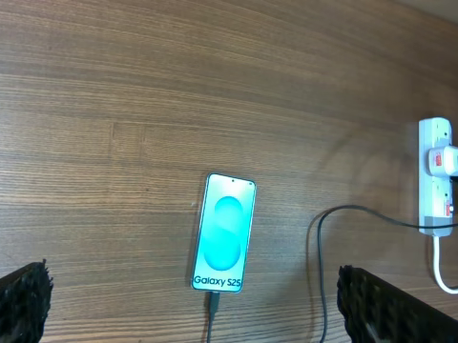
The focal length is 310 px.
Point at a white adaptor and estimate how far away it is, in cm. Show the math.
Location: (442, 162)
Edges: (445, 118), (445, 224)
Apparent size = 224 − 118 = 106 px
Real size ≈ 18.6 cm
Depth = focal length × real size / apparent size = 310 × 18.6 / 106 = 54.4 cm
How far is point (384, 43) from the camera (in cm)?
53.9
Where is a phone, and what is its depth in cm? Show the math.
Location: (225, 222)
Edges: (215, 291), (233, 177)
Apparent size = √((233 − 215)² + (291 − 177)²) = 115 px
Real size ≈ 14.5 cm
Depth = focal length × real size / apparent size = 310 × 14.5 / 115 = 39.1 cm
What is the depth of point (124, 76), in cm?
37.1
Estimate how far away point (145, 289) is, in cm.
36.2
